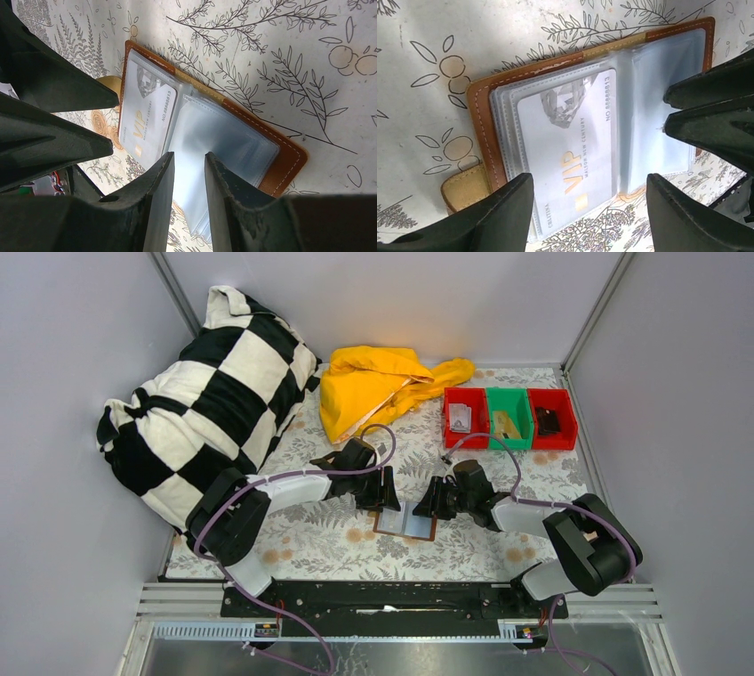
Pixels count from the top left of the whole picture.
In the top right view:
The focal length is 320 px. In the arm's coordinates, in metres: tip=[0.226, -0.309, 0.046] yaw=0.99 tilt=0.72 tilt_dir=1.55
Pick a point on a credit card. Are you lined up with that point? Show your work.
Credit card: at (565, 143)
Going straight down, the gripper lands at: (566, 155)
Gap right in the image ≈ 0.000 m
Gap up in the image ≈ 0.008 m
Image right, in the arm's axes = (cos(yaw), sin(yaw)) = (cos(0.99), sin(0.99)) = (0.549, 0.836)
Image up, in the arm's axes = (-sin(yaw), cos(yaw)) = (-0.836, 0.549)
Move = gap right * image right + gap up * image up = 0.000 * (0.549, 0.836) + 0.008 * (-0.836, 0.549) = (-0.007, 0.004) m
Target = tip + move = (0.226, -0.309) + (-0.007, 0.004) = (0.219, -0.305) m
Distance to move = sqrt((-0.007)^2 + 0.004^2) = 0.008 m
Lined up (within 0.02 m)? 0.008 < 0.02, so yes
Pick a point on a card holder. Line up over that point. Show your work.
Card holder: at (477, 105)
Going straight down, the gripper lands at: (566, 155)
Gap right in the image ≈ -0.037 m
Gap up in the image ≈ 0.037 m
Image right, in the arm's axes = (cos(yaw), sin(yaw)) = (cos(0.99), sin(0.99)) = (0.549, 0.836)
Image up, in the arm's axes = (-sin(yaw), cos(yaw)) = (-0.836, 0.549)
Move = gap right * image right + gap up * image up = -0.037 * (0.549, 0.836) + 0.037 * (-0.836, 0.549) = (-0.051, -0.011) m
Target = tip + move = (0.226, -0.309) + (-0.051, -0.011) = (0.175, -0.320) m
Distance to move = sqrt((-0.051)^2 + (-0.011)^2) = 0.052 m
Lined up already (within 0.02 m)? 0.052 >= 0.02, so no
